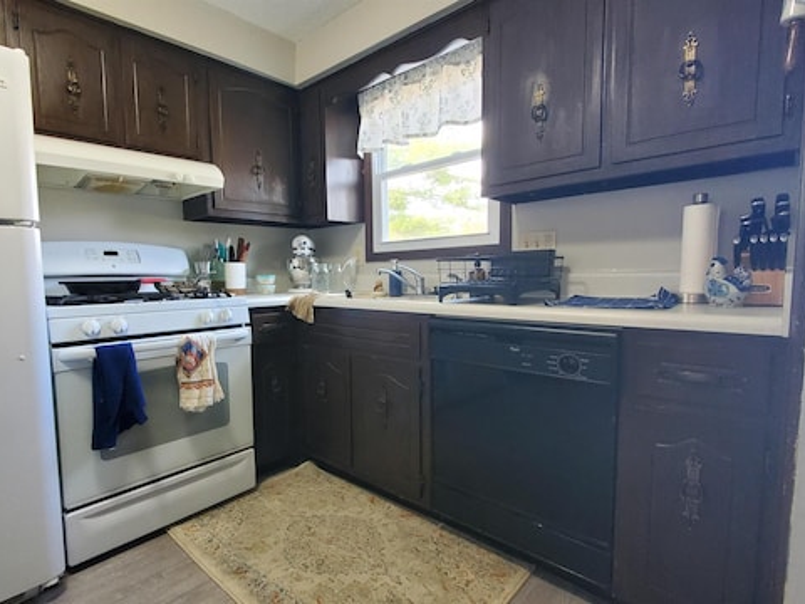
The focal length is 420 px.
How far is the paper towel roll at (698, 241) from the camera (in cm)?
139.9
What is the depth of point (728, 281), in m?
1.323
